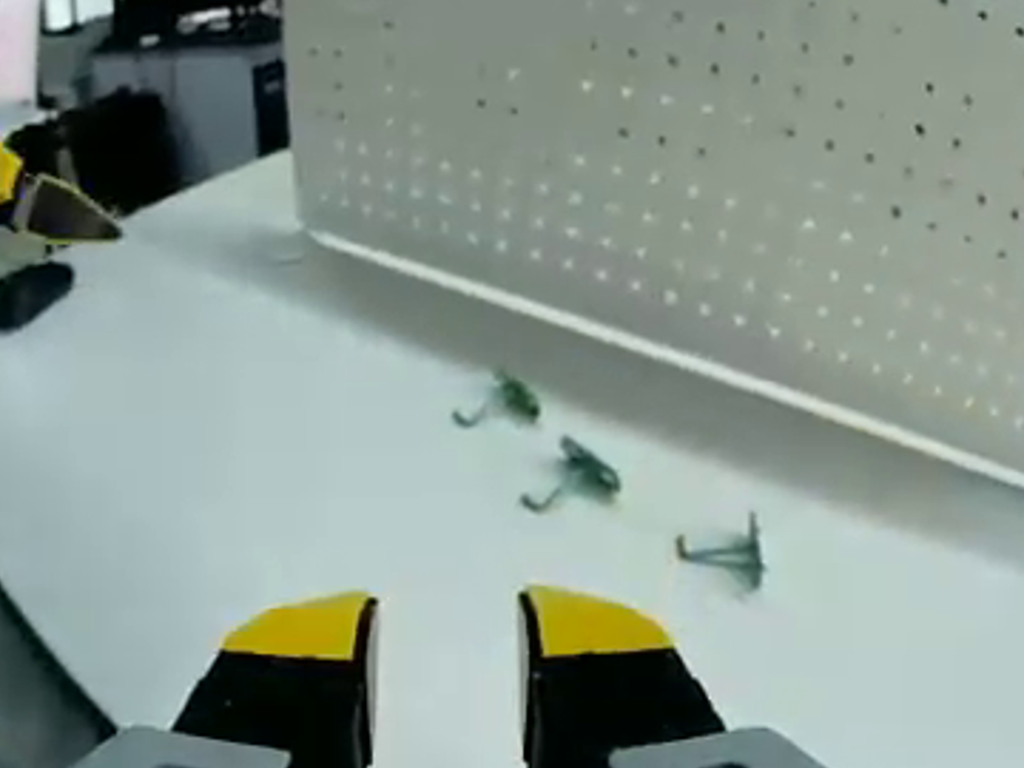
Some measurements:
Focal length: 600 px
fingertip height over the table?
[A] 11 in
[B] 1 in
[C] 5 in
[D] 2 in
C
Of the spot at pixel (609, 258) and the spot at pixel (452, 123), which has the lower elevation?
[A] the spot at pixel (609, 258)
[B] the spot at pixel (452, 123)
A
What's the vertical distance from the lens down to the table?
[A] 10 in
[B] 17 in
A
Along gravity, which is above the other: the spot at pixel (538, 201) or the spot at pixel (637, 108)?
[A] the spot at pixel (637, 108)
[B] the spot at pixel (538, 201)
A
